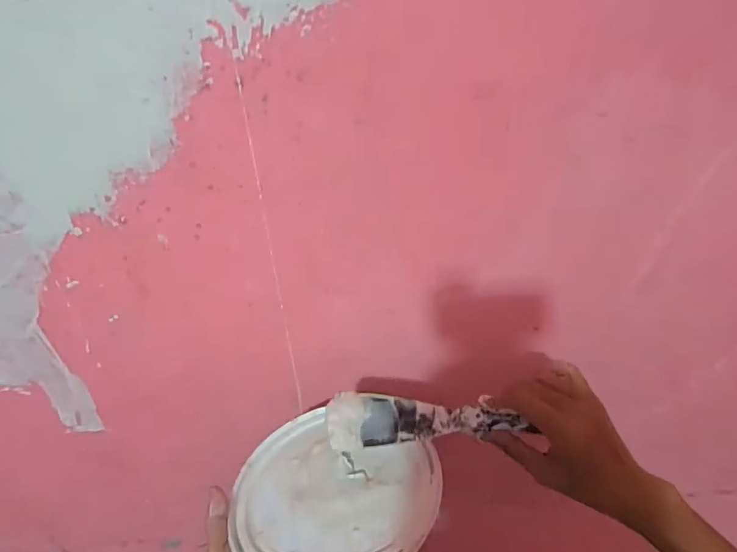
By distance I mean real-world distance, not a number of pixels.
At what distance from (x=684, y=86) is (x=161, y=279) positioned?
21.00 inches

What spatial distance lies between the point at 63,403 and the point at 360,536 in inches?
16.33

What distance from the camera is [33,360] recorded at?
52.2cm

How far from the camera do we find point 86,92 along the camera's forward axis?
391mm

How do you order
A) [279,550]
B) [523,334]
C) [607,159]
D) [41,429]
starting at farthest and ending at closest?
[41,429] > [523,334] > [607,159] > [279,550]

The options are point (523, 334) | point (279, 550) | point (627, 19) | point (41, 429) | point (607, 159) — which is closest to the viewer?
point (279, 550)

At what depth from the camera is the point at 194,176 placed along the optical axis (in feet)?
1.41

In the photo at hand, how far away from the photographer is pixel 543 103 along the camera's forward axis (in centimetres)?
43.4

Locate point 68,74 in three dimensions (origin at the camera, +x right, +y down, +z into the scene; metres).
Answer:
(-0.246, -0.166, 0.383)

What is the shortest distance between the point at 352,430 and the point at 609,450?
20.7 centimetres

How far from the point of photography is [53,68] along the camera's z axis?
0.38m

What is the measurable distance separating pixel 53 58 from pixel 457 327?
0.45 metres

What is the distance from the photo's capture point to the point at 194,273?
48.1 cm

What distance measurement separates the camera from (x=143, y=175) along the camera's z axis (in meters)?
0.43

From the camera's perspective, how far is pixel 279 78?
0.39 metres

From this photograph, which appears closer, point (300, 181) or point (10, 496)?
point (300, 181)

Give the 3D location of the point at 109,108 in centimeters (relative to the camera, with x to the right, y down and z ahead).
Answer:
(-22.1, -14.3, 39.9)

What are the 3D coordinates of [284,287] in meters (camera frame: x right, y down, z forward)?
(-0.089, 0.012, 0.493)

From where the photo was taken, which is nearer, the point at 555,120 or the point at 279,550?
the point at 279,550

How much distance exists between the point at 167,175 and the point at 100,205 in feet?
0.24

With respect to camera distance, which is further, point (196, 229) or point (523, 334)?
point (523, 334)

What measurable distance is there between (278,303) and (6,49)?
313mm

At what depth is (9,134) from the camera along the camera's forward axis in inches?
15.94
